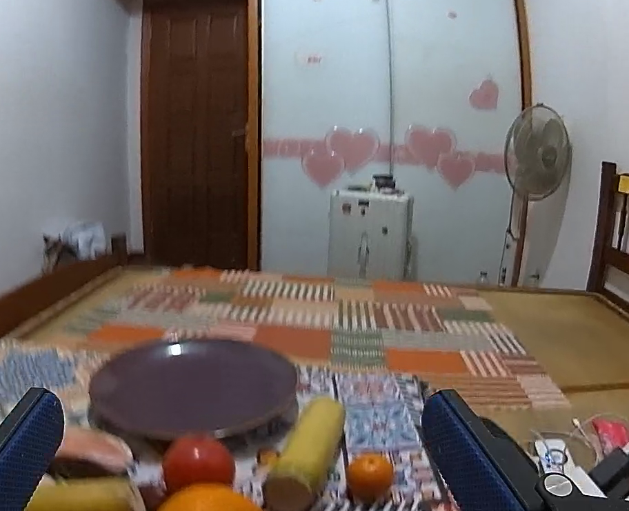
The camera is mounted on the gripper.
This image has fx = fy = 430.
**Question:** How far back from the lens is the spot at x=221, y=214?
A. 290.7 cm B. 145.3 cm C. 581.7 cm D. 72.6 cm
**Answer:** A

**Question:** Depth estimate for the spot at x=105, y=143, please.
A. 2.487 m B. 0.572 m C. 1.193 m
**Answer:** A

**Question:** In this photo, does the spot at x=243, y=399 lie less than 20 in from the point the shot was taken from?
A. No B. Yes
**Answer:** B

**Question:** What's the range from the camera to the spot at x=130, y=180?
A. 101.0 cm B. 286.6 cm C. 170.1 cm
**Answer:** B

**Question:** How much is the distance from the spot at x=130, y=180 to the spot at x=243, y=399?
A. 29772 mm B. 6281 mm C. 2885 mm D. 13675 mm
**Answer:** C

